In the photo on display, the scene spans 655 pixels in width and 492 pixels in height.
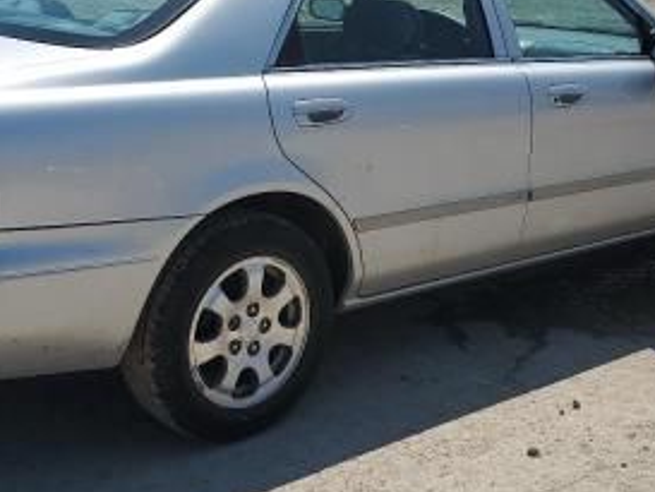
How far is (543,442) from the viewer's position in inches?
165

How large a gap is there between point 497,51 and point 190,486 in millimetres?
1936

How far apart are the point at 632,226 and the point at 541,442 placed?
149cm

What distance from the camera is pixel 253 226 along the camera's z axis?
153 inches

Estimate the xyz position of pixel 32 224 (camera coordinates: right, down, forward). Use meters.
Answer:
(-0.78, -0.06, 3.43)

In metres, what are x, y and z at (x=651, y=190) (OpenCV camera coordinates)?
(1.33, -0.23, 5.32)

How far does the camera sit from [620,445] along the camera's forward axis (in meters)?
4.20

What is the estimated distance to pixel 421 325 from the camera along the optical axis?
524 cm

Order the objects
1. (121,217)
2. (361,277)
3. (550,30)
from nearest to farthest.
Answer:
(121,217) → (361,277) → (550,30)

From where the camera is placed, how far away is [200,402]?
154 inches

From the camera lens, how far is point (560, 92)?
479 centimetres

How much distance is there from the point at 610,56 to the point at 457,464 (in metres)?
1.96

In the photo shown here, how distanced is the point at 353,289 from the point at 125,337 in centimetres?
91

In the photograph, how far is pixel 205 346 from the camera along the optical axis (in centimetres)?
389

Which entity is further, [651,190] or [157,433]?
[651,190]

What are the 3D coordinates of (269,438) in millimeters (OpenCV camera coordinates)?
(-183, 604, 4132)

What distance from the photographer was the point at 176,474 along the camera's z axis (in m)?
3.87

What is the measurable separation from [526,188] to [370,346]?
853mm

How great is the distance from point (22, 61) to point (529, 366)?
223cm

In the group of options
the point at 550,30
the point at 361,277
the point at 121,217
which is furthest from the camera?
the point at 550,30

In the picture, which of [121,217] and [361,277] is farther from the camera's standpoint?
[361,277]

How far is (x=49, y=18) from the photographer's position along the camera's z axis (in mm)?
4018

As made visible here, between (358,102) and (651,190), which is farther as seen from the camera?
(651,190)
